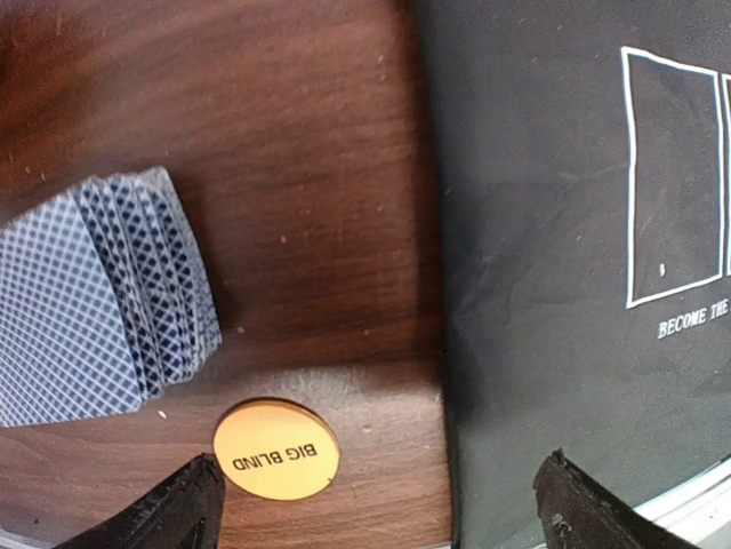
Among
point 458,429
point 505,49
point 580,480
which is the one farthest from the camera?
point 458,429

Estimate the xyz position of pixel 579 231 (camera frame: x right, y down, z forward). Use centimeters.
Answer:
(6.7, -1.8, 11.5)

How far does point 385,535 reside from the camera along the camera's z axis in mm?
156

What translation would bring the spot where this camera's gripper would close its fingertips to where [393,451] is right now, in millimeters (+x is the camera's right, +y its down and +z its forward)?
(6, 13, 48)

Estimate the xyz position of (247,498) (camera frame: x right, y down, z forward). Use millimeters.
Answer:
(-56, 92, 143)

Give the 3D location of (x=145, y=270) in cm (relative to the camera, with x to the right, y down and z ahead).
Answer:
(-6.5, -0.4, 9.5)

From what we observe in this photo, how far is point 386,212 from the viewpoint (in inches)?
4.59

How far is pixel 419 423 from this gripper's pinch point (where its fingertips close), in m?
0.05

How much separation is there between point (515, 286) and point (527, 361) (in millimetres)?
28

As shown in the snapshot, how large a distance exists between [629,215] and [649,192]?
1.4 centimetres

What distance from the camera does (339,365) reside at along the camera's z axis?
12.9 centimetres

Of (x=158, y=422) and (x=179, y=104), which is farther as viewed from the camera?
(x=158, y=422)

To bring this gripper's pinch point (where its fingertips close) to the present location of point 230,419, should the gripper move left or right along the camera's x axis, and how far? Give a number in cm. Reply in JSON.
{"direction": "left", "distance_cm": 5.5}

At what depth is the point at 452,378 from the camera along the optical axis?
12.2 centimetres

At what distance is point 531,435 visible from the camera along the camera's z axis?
0.13 meters

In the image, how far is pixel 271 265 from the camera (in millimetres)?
118

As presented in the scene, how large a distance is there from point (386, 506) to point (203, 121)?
0.541 feet

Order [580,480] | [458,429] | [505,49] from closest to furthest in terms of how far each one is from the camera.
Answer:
1. [580,480]
2. [505,49]
3. [458,429]

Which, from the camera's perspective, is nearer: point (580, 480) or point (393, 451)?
point (580, 480)

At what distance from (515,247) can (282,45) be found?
9.5cm

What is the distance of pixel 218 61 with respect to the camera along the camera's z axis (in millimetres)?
99

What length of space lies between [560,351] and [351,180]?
93mm

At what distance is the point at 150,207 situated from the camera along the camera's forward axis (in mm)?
91

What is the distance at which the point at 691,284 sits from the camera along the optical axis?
131 mm

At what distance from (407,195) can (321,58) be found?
5.0 centimetres

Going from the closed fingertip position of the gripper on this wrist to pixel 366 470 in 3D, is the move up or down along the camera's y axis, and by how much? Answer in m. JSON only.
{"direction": "down", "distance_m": 0.022}
